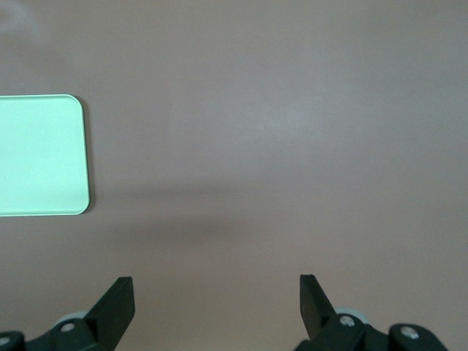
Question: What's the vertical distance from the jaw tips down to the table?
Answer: about 47.1 cm

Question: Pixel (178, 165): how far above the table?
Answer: about 0.0 cm

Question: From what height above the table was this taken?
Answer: about 62.7 cm

